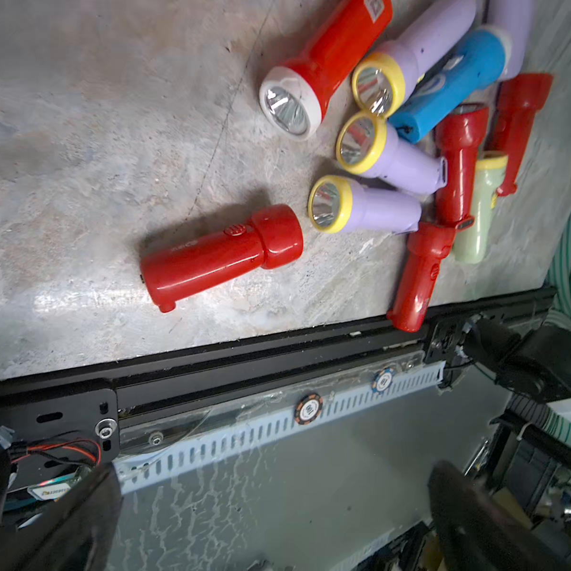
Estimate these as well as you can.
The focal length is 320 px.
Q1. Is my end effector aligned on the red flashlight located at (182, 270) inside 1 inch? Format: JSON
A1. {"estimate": false}

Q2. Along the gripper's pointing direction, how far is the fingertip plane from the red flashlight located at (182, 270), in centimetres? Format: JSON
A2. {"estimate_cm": 14.2}

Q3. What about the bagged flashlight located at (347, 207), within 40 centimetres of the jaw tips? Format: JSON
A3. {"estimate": true}

